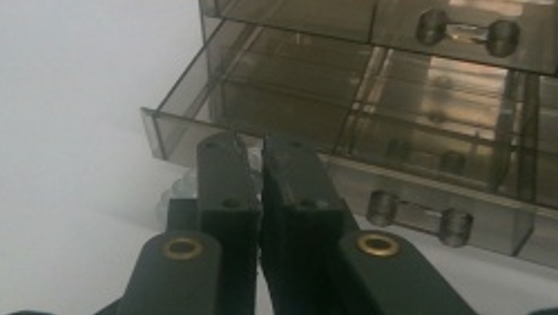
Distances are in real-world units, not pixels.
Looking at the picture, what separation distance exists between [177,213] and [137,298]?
0.032m

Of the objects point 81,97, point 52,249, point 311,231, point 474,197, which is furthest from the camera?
point 81,97

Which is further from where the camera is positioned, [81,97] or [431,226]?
[81,97]

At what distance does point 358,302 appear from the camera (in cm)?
6.7

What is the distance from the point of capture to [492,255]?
0.747ft

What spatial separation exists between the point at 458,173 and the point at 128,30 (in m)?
0.257

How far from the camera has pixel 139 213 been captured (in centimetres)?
23.8

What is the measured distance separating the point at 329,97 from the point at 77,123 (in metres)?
0.152

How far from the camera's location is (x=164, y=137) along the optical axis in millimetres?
202

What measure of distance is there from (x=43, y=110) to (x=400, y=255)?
28.1cm

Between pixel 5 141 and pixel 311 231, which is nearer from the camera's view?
pixel 311 231

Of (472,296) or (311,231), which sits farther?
(472,296)

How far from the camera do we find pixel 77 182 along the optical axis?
251mm

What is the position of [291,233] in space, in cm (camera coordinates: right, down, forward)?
(0.2, 1.3, 8.0)

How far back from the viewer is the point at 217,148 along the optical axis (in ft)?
0.343

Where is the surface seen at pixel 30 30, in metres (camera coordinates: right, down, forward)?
(-0.198, -0.102, 0.366)

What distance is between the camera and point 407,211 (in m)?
0.178

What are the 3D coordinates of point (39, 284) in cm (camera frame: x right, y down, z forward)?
(-10.8, 5.8, 20.5)

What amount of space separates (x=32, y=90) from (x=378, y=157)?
22.8 cm

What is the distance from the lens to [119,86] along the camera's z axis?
1.030ft

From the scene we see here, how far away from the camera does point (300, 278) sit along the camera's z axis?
0.083 metres

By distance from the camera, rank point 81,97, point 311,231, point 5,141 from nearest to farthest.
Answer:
point 311,231
point 5,141
point 81,97

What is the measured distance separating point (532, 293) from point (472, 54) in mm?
103
